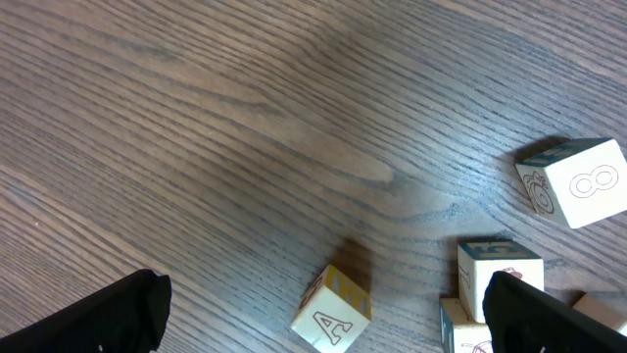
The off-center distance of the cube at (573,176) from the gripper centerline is 11.3 centimetres to the right.
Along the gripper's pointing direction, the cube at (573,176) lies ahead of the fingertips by 5.3 centimetres.
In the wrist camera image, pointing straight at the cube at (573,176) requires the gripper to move up.
